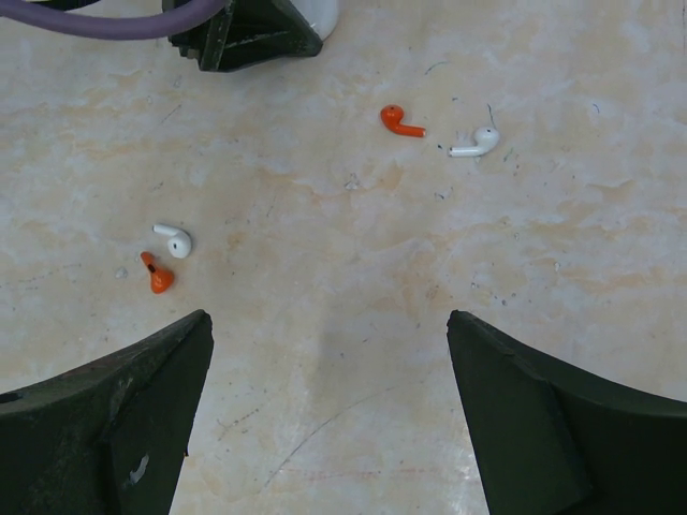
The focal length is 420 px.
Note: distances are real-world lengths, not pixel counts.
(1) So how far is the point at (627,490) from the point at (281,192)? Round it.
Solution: 25 centimeters
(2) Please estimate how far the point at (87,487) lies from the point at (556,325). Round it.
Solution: 25 centimeters
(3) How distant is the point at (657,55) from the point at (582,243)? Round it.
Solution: 14 centimeters
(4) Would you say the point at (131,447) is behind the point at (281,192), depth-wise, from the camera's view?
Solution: No
